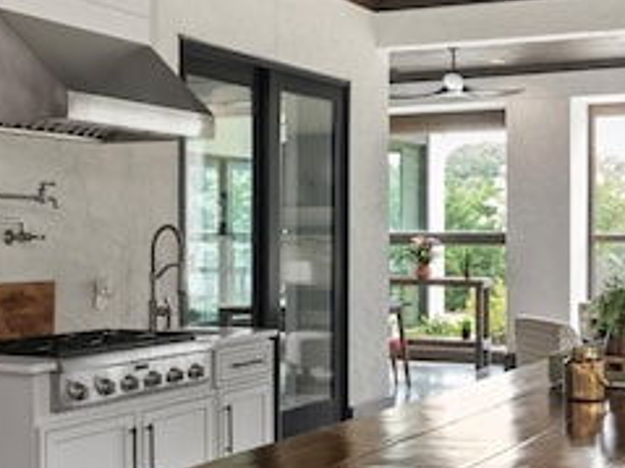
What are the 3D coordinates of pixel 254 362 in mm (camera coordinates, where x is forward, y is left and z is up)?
(4908, 252, -588)

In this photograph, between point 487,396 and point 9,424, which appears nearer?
point 487,396

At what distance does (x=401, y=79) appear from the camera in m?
10.2

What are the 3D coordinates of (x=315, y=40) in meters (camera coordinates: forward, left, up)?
(6.50, -0.03, 1.17)

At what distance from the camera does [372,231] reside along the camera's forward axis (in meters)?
7.08

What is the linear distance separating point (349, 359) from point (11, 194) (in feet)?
9.73

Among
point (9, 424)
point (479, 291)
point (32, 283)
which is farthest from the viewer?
point (479, 291)

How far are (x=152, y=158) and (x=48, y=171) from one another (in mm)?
716

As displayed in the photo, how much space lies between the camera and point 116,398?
405cm

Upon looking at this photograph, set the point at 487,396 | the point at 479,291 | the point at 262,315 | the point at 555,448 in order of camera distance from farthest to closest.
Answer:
the point at 479,291 > the point at 262,315 > the point at 487,396 > the point at 555,448

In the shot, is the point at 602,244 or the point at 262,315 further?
the point at 602,244

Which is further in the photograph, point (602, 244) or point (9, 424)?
point (602, 244)

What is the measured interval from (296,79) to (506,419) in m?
4.13

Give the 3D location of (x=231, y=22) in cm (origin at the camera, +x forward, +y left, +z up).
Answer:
(576, 41, 112)

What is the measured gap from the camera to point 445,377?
31.6 ft

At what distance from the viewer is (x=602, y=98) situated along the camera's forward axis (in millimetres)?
9771

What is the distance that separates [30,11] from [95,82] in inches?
15.0

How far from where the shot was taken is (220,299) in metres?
5.83

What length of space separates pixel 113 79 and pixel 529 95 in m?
6.52

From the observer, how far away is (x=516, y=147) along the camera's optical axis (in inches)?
399

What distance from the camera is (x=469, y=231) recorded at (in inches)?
434

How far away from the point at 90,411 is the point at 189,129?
50.6 inches

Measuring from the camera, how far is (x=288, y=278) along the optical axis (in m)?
6.34
